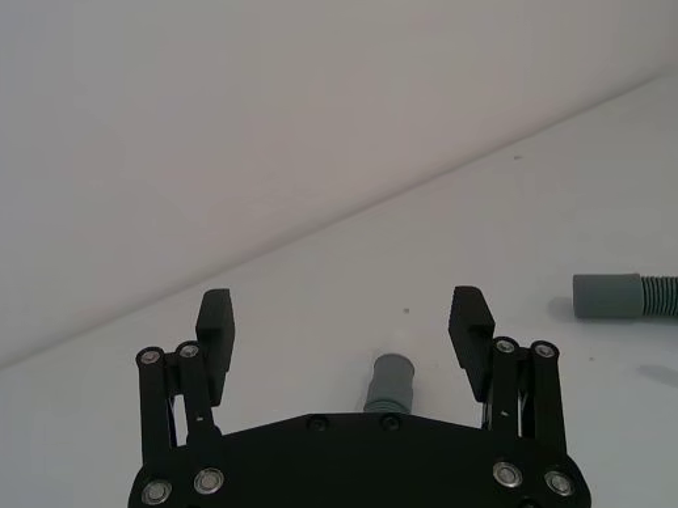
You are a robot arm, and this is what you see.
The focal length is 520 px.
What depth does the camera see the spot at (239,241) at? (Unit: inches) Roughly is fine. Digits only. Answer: 19
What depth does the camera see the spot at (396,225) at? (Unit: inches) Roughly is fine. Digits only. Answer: 21
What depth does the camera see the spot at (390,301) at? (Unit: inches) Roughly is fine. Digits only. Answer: 17
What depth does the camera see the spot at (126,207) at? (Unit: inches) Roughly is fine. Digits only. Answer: 16
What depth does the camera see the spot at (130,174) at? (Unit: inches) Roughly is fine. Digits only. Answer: 16
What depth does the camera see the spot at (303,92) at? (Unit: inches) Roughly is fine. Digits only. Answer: 18
